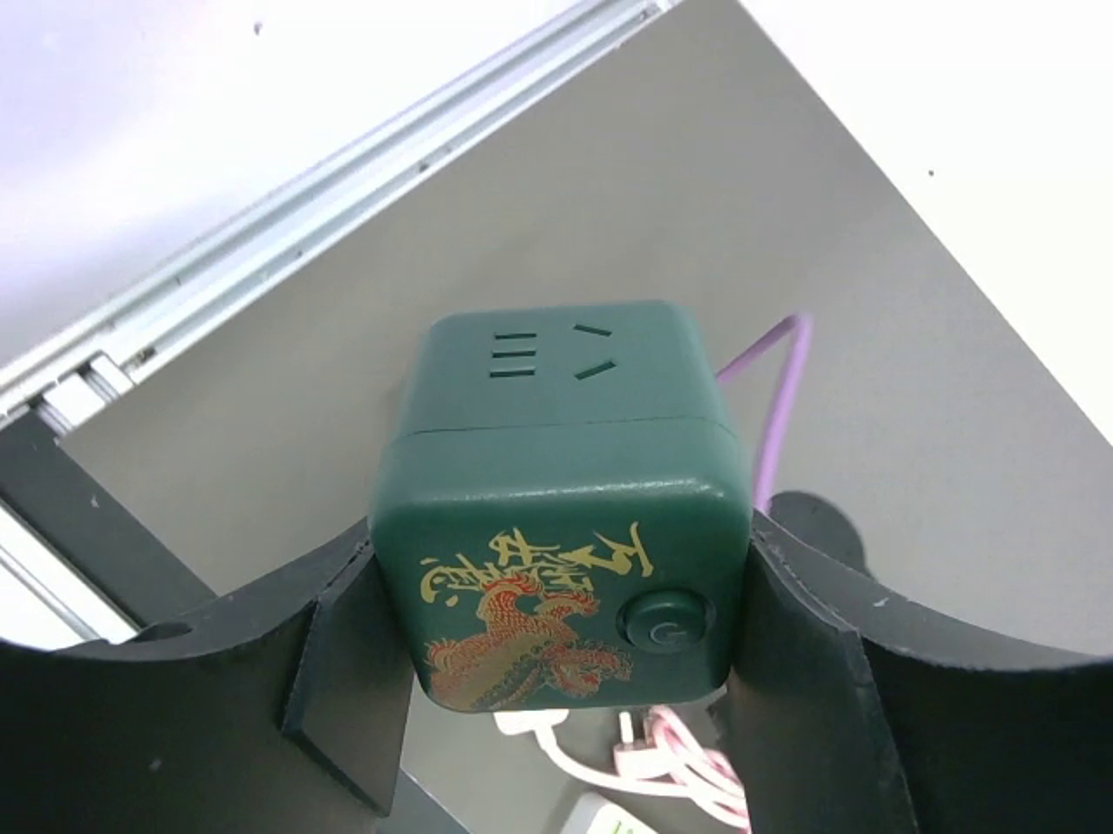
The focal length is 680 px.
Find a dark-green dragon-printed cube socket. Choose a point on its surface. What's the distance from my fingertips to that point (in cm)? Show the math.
Where the fingertips would meet: at (569, 505), depth ≈ 14.9 cm
Dark-green dragon-printed cube socket: at (562, 504), depth ≈ 9.7 cm
Forward = object depth - fingertip depth = 9.7 - 14.9 = -5.2 cm
Right of the fingertips ≈ -0.1 cm
Down from the fingertips ≈ -0.7 cm
Total distance = sqrt(forward^2 + right^2 + down^2) = sqrt((-5.2)^2 + (-0.1)^2 + (-0.7)^2) = 5.2 cm
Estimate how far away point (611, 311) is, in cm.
13.8
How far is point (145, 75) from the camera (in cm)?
32.4
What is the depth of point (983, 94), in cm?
60.3
